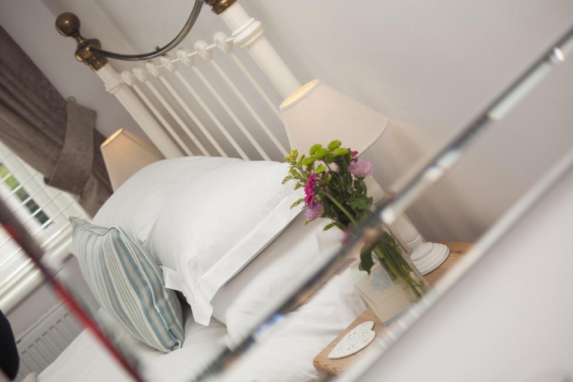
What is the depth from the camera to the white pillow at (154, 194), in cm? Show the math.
Edges: (92, 222), (237, 160)
Actual size parallel to the image plane ~ 38.5 cm
Size in the image = sqrt((237 - 92)**2 + (222 - 160)**2) = 158 px
Focal length ~ 540 px
Distance from the camera = focal length * actual size / size in the image = 540 * 38.5 / 158 = 131.6 cm
